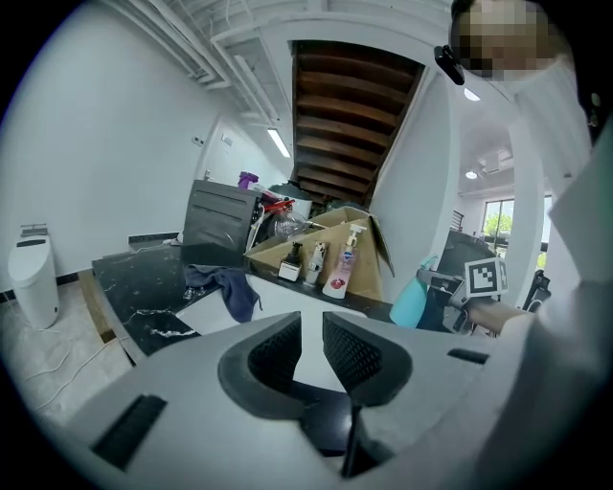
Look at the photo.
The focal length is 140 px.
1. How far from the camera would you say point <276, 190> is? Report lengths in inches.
55.0 inches
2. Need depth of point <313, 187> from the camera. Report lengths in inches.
93.5 inches
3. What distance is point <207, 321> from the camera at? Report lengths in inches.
10.3 inches
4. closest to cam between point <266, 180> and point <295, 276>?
point <295, 276>
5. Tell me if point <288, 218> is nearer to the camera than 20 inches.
no
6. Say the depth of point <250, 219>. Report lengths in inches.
27.6 inches
